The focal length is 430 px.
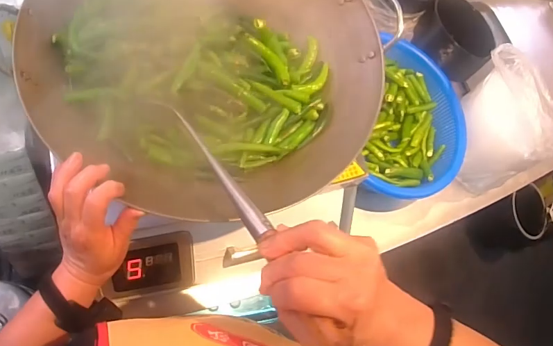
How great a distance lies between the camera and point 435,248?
1.696 meters

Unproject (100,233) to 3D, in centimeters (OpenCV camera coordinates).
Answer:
(-16.5, 6.1, 38.2)

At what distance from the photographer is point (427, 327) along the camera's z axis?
0.320m

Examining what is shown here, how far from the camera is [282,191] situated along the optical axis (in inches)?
17.35

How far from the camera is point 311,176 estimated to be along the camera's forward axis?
1.480 feet

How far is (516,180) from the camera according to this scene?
88.6 centimetres

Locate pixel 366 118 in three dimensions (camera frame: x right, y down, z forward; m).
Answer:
(0.109, -0.062, 0.502)

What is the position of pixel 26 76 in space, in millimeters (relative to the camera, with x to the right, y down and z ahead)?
(-272, -104, 403)

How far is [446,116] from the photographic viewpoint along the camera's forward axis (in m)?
0.792

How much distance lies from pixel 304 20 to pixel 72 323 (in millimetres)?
483

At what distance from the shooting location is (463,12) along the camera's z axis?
2.593 feet

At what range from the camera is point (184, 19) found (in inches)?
20.40

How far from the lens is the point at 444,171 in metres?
0.757
